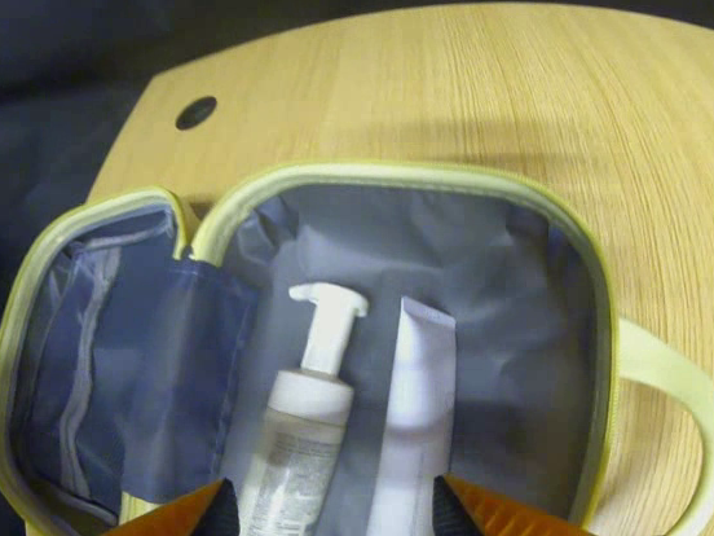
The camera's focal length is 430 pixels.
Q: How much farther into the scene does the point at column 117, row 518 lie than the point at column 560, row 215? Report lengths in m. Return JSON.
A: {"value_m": 0.039}
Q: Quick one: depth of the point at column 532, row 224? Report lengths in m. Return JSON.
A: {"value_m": 0.192}
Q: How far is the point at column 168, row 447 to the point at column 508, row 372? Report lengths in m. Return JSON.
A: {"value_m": 0.184}
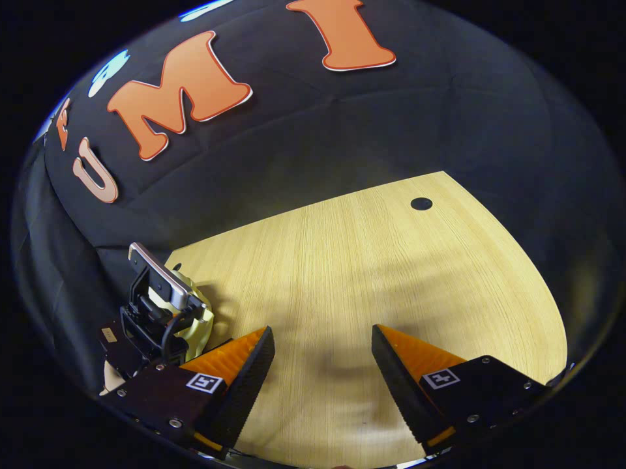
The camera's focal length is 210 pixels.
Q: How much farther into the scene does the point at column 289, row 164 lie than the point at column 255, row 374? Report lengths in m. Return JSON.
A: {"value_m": 0.423}
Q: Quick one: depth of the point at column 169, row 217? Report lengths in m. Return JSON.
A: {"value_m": 0.603}
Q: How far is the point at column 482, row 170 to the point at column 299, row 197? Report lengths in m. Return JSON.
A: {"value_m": 0.623}
